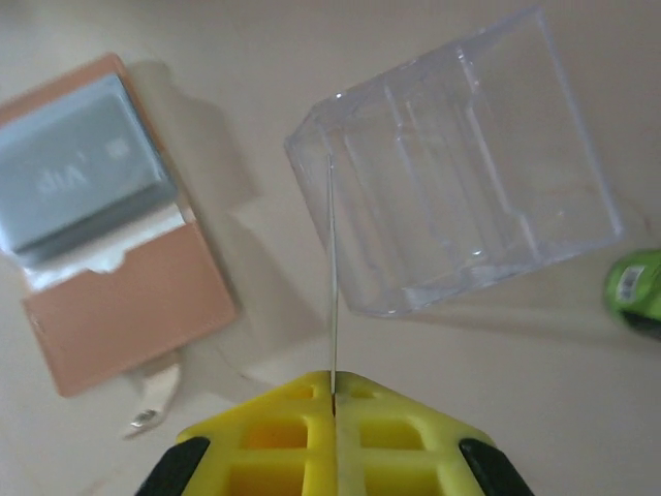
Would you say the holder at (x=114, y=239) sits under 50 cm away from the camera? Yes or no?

yes

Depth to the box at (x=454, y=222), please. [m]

around 0.228 m

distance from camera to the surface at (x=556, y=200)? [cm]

around 22.8 cm

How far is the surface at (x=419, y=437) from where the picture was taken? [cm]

around 6.8 cm

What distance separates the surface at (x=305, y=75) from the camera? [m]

around 0.224 m

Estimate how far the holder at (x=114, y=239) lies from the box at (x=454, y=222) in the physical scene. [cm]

around 18.7 cm

